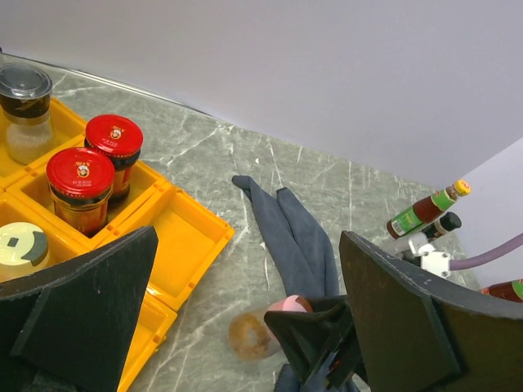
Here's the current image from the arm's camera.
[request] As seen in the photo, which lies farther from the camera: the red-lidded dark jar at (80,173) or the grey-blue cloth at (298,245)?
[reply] The grey-blue cloth
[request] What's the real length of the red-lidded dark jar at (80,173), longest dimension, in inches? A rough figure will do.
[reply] 4in
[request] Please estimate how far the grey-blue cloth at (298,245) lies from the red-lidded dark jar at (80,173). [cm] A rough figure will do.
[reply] 38cm
